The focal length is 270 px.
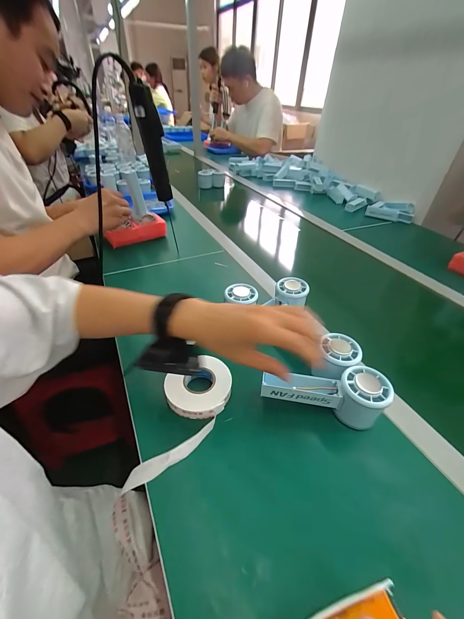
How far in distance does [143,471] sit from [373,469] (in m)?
0.256

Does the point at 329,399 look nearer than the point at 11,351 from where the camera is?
No

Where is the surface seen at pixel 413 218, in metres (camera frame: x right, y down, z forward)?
(0.608, -0.306, 0.899)

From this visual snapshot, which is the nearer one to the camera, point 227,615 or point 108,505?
point 227,615

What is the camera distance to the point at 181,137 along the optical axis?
2064 mm

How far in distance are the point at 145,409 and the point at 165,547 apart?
7.06 inches

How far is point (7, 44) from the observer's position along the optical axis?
47.4 centimetres

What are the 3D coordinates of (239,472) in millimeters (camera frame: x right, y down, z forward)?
(8, 185, 305)

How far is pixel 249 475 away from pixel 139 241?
0.620m

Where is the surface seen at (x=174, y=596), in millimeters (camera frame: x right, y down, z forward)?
(-47, 233, 218)

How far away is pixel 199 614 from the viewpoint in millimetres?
212

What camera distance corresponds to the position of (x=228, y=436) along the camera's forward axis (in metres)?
0.329

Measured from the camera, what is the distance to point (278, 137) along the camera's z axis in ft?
5.244

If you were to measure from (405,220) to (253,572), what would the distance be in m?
1.027

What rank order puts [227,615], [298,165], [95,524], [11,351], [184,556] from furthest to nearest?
[298,165] → [95,524] → [11,351] → [184,556] → [227,615]

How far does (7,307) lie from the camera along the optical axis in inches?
10.24

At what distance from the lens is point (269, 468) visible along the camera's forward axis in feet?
1.018

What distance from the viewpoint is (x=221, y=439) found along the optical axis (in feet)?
1.068

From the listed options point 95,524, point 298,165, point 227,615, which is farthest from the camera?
point 298,165

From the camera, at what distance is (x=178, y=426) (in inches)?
15.67

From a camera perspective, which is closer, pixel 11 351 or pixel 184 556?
pixel 184 556

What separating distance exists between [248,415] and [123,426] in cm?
72.4

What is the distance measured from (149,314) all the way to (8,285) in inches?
5.66
